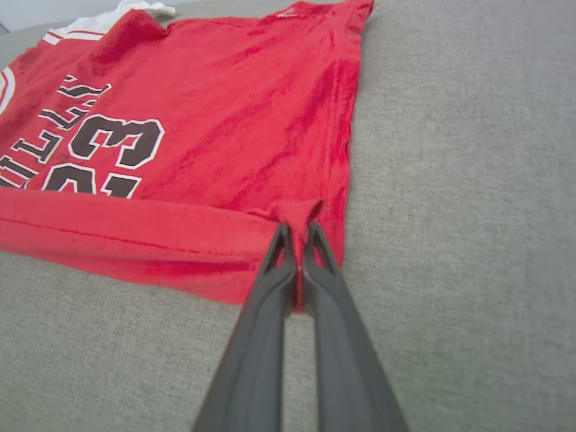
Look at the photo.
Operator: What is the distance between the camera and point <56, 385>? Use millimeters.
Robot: Maybe 162 mm.
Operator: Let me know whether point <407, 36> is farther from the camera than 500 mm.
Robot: no
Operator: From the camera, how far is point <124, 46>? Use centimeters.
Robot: Roughly 29.0 cm from the viewpoint.
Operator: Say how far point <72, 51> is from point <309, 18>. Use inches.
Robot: It comes to 10.5 in.
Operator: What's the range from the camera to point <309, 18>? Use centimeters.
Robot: 25.1 cm or so.
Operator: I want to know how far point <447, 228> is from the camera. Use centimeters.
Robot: The camera is 15.0 cm from point <447, 228>.
